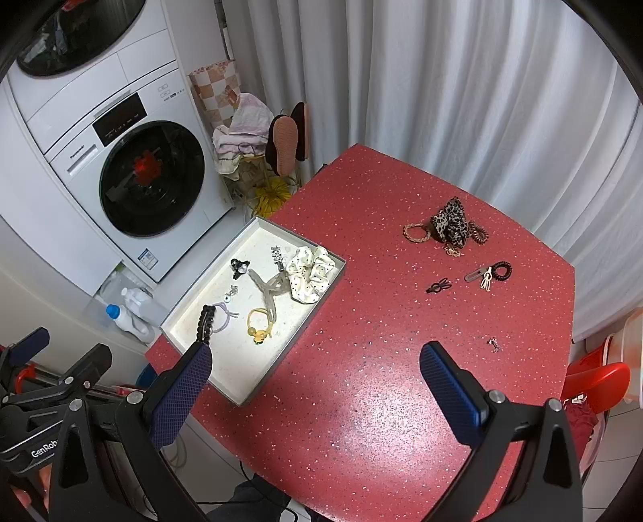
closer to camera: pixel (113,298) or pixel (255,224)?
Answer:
Pixel (255,224) is the nearer one.
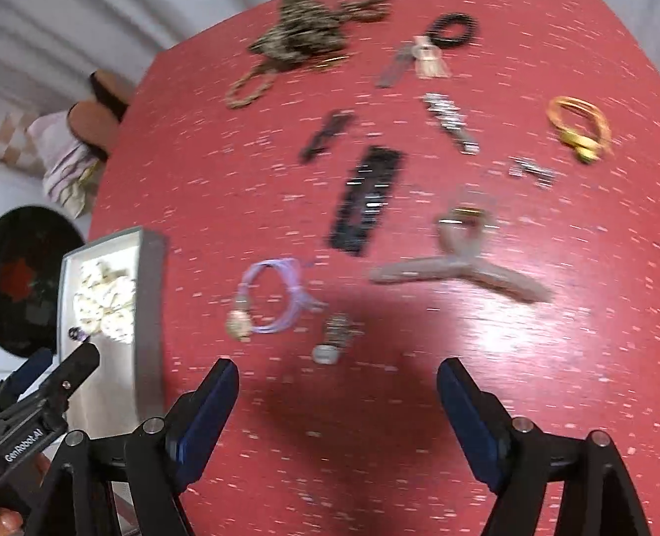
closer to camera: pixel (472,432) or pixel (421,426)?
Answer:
Pixel (472,432) is the nearer one.
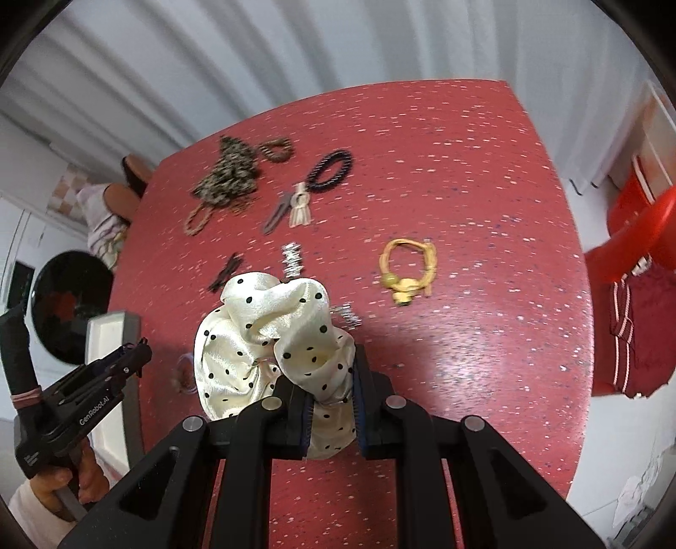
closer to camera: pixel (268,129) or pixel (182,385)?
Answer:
Pixel (182,385) is the nearer one.
